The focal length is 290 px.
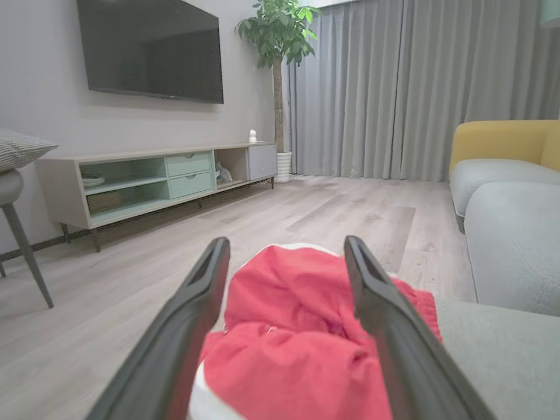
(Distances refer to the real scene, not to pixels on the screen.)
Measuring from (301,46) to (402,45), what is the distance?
3.866 ft

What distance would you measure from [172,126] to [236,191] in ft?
3.11

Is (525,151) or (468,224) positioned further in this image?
(525,151)

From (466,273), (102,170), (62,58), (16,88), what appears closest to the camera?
(466,273)

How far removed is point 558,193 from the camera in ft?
3.34

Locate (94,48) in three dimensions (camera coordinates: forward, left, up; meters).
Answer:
(1.666, 1.080, 0.939)

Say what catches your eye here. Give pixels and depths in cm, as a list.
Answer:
- white ribbed pot [283,166]: 339.8 cm
- low media console [157,177]: 193.4 cm
- dark TV [151,49]: 199.2 cm

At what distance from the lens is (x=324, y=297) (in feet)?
0.85

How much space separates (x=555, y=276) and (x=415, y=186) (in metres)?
2.71

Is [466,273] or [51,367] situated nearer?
[51,367]

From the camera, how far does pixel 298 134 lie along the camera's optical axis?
401.9 cm

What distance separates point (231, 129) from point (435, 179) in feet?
7.95

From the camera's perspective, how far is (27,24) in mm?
1440

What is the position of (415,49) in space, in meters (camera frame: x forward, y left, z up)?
(3.164, -1.509, 1.792)

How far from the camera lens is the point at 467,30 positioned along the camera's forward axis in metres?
2.91

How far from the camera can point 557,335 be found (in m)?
0.30

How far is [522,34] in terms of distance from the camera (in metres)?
2.70

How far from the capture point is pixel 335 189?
2988 mm
